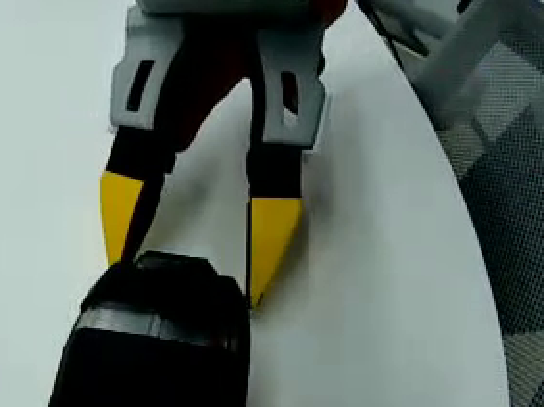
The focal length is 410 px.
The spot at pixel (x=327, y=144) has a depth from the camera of 29.2 centimeters.
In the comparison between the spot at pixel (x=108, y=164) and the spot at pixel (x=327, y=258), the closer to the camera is the spot at pixel (x=108, y=164).
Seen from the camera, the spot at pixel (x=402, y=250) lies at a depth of 23.9 centimeters.
